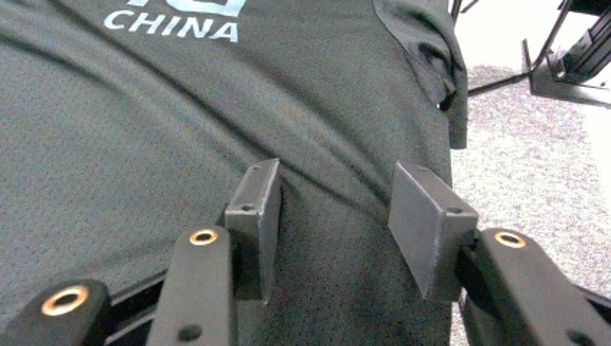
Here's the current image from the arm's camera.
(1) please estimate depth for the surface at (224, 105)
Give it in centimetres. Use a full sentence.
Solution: The z-distance from the camera to the surface at (224, 105) is 16.9 cm.
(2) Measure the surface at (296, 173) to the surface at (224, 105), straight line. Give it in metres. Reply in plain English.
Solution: Straight-line distance, the surface at (296, 173) to the surface at (224, 105): 0.058 m.
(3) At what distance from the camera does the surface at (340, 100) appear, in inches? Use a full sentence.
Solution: The z-distance from the camera to the surface at (340, 100) is 6.7 in.
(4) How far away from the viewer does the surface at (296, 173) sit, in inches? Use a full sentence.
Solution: From where the picture was taken, the surface at (296, 173) is about 5.8 in away.
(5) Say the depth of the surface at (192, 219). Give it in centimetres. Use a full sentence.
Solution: Seen from the camera, the surface at (192, 219) lies at a depth of 12.4 cm.
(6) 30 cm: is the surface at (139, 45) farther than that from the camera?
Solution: no
